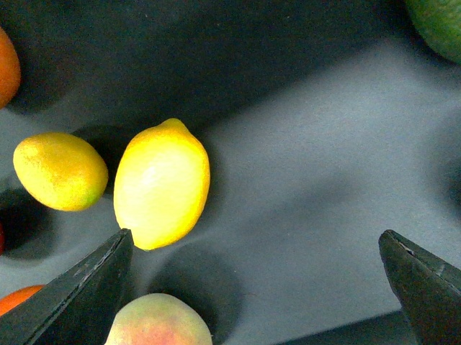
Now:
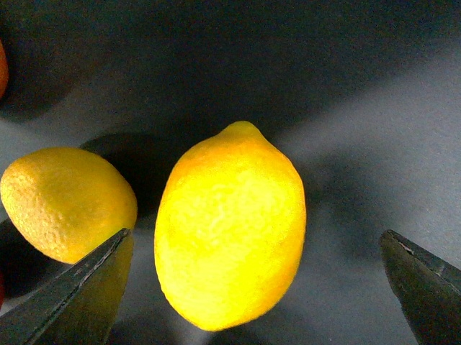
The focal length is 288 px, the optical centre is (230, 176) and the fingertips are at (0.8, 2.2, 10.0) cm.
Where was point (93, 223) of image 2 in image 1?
[76, 180]
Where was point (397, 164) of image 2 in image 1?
[266, 153]
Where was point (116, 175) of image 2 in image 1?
[94, 153]
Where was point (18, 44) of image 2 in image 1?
[29, 58]
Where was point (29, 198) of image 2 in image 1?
[34, 163]
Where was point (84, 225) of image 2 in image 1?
[71, 181]
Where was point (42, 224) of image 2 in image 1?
[42, 180]
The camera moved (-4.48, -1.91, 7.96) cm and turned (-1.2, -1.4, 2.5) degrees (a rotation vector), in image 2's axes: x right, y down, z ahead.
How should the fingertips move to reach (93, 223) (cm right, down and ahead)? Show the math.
Same point in image 1: (76, 180)
Lens distortion: small
Without the rotation = (76, 180) rotated by (1.2, 1.4, -2.5) degrees = (85, 180)
Shift in y = 180 − 223 = -43 px
Pixels from centre = 180 − 176 = 4 px
Depth = (focal length × move down − pixels from centre × move ahead) / shift = (288 × (-1.91) − 4 × 7.96) / (-43) = (-550.08 − 31.84) / (-43) = -581.92 / (-43) = 13.5 cm
Right of the camera = (x − centre x) × depth / focal length = (93 − 230) × 13.5 / 288 = -6.4 cm
Down from the camera = (y − centre y) × depth / focal length = (223 − 176) × 13.5 / 288 = 2.2 cm
Offset = (right, down, depth) − fingertips = (-6.4, 2.2, 13.5) − (0.8, 2.2, 10.0) = (-7.2, 0.0, 3.5) cm
Would the fingertips close on that exact spot? no
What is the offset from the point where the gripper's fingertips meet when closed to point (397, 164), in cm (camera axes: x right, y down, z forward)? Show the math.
Same point in image 1: (266, 153)
Lens distortion: small
Without the rotation = (266, 153) rotated by (1.2, 1.4, -2.5) degrees = (272, 145)
Shift in x = 272 − 397 = -125 px
Pixels from centre = 272 − 230 = 42 px
Depth = (focal length × move right − pixels from centre × move ahead) / shift = (288 × (-4.48) − 42 × 7.96) / (-125) = (-1290.24 − 334.32) / (-125) = -1624.56 / (-125) = 13.0 cm
Right of the camera = (x − centre x) × depth / focal length = (397 − 230) × 13.0 / 288 = 7.5 cm
Down from the camera = (y − centre y) × depth / focal length = (164 − 176) × 13.0 / 288 = -0.5 cm
Offset = (right, down, depth) − fingertips = (7.5, -0.5, 13.0) − (0.8, 2.2, 10.0) = (6.7, -2.7, 3.0) cm
Would the fingertips close on that exact spot? no
